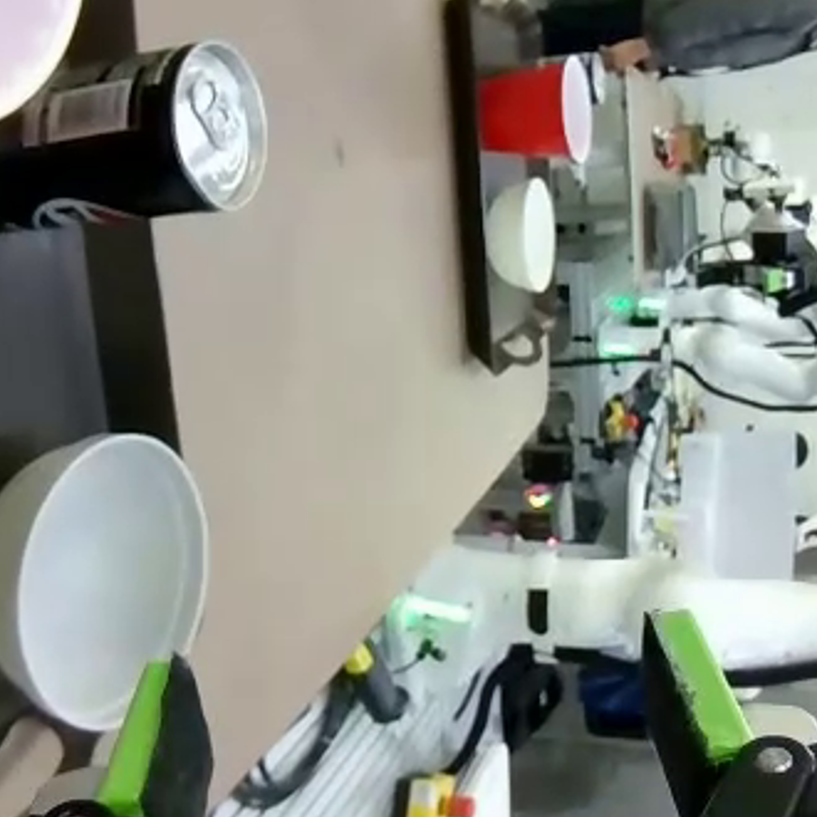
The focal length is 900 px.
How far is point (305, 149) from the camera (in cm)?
60.3
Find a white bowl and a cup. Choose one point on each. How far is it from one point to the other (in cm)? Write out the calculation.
White bowl: pixel (521, 221), depth ≈ 90.7 cm
Cup: pixel (538, 115), depth ≈ 88.8 cm
Difference across the image ≈ 10.9 cm
Depth difference = 90.7 - 88.8 = 1.9 cm
Total distance = sqrt(difference across the image^2 + depth difference^2) = sqrt(10.9^2 + 1.9^2) = 11.1 cm
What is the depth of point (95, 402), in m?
0.412
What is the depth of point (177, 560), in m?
0.395
